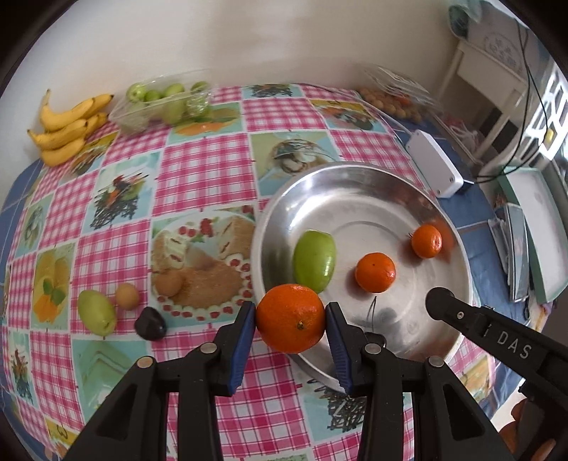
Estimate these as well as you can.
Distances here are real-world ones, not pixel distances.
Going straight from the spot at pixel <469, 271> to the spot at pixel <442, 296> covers 9.6 cm.
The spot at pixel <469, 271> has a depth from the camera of 17.8 cm.
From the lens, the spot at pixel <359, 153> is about 27.9 cm away.
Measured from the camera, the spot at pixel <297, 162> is 25.7 cm away.
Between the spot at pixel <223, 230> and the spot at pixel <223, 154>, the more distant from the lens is the spot at pixel <223, 154>.
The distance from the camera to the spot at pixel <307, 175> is 20.5 cm.
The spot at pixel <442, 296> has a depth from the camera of 13.2 cm.
